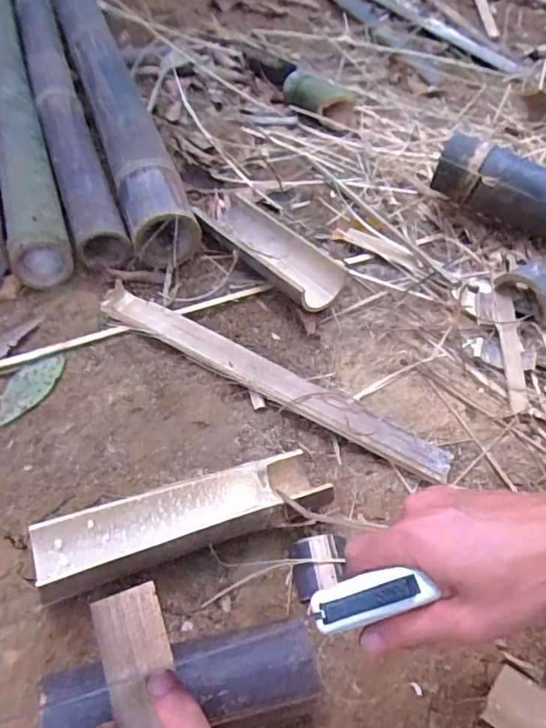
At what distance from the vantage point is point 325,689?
0.420 meters

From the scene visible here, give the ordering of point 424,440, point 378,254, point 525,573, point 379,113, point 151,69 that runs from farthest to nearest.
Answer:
1. point 151,69
2. point 379,113
3. point 378,254
4. point 424,440
5. point 525,573

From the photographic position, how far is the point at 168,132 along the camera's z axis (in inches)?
37.76

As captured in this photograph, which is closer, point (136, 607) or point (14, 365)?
point (136, 607)

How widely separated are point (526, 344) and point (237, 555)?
1.437 feet

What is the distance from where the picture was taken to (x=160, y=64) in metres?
1.164

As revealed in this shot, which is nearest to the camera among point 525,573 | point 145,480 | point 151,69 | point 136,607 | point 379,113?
point 525,573

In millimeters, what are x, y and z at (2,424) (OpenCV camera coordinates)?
(-272, 61, 544)

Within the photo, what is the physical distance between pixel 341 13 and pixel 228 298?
122.5 cm

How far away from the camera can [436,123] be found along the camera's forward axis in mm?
1015

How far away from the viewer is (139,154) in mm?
723

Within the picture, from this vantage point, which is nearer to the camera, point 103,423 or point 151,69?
point 103,423

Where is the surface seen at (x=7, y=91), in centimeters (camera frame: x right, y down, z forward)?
(-43.0, -44.1, 87.4)

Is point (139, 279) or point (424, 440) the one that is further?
point (139, 279)

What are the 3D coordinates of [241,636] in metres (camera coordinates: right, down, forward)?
(-0.023, 0.198, 0.393)

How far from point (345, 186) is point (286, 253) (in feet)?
0.757

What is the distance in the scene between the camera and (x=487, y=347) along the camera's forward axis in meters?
0.654

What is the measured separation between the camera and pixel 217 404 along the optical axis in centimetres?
58.0

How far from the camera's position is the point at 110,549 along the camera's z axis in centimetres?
45.4

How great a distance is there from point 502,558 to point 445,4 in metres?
1.702

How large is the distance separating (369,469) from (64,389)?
1.090 feet

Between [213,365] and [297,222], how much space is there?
0.303 metres

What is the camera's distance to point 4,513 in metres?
0.479
